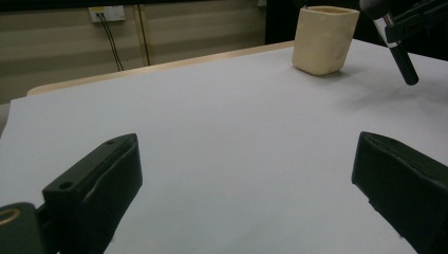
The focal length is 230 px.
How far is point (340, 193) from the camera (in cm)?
20.7
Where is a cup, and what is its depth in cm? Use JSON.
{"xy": [327, 22], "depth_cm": 37.1}
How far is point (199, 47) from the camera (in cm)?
164.8
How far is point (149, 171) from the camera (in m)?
0.225
